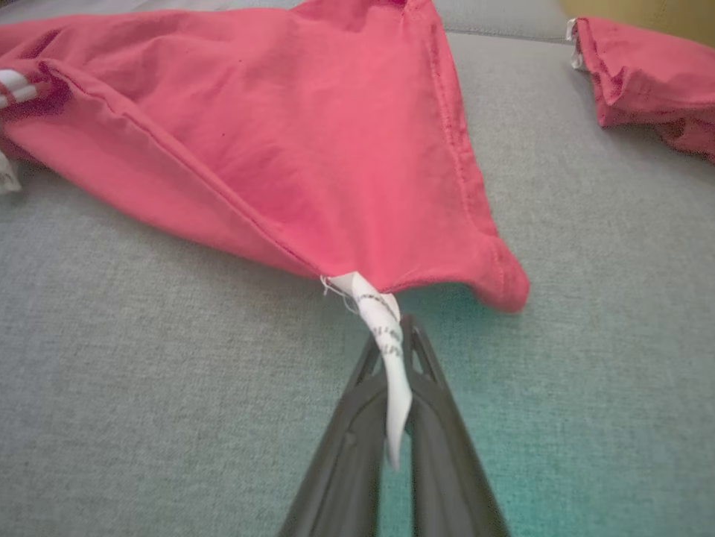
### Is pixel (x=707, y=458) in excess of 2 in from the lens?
Yes

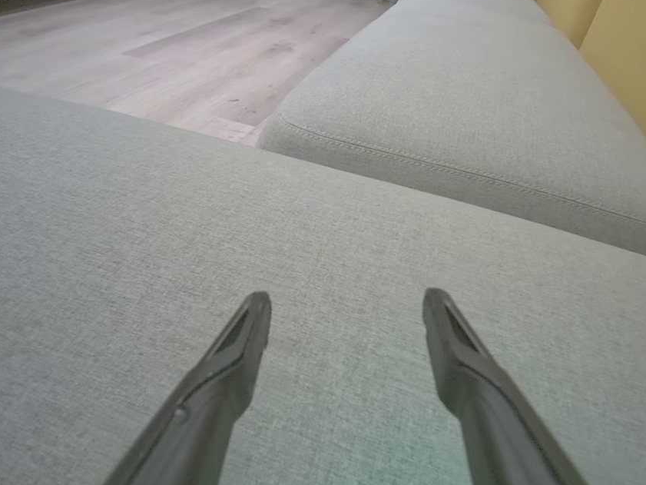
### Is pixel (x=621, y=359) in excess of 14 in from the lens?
No

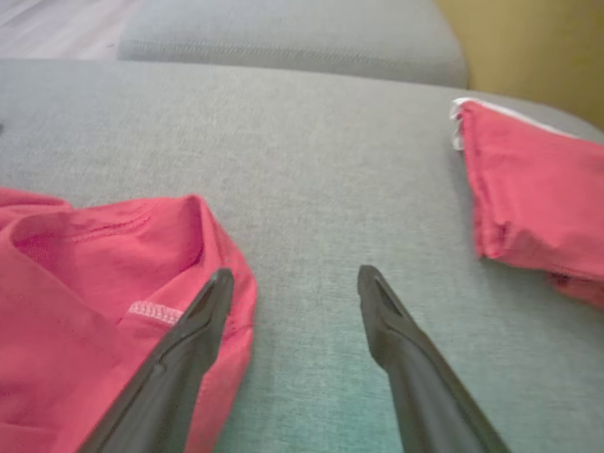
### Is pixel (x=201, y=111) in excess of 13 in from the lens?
No

